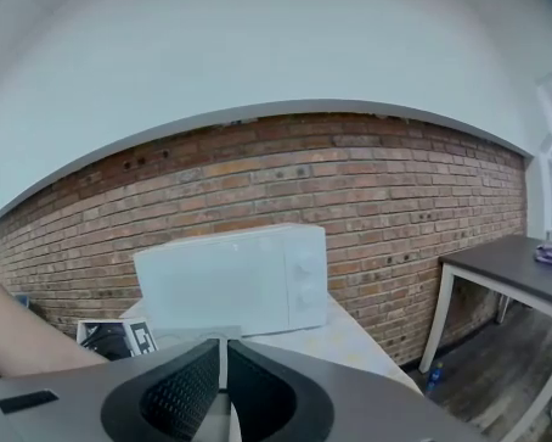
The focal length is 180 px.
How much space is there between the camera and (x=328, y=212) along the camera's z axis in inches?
30.79

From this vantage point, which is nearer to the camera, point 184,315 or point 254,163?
point 184,315

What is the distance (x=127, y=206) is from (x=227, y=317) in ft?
2.245

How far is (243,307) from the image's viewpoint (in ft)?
1.292

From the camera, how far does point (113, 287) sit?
2.092 feet

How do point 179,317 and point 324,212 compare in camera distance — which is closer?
point 179,317

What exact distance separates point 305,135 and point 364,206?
1.257 feet

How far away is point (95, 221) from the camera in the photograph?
24.61 inches

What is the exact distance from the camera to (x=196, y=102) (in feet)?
1.847

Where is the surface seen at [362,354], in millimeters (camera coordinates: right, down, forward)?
(197, 267, 325)

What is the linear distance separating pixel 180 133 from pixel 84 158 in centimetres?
44.3

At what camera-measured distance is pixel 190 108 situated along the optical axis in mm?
560

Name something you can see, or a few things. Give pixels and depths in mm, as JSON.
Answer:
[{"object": "white microwave", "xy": [232, 284], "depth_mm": 387}]

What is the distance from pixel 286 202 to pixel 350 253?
0.356 metres

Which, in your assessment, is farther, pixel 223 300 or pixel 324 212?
pixel 324 212

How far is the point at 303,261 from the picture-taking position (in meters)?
0.410

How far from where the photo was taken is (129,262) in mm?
656

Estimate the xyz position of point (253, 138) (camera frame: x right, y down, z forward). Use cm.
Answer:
(-8.1, -34.0, 73.4)
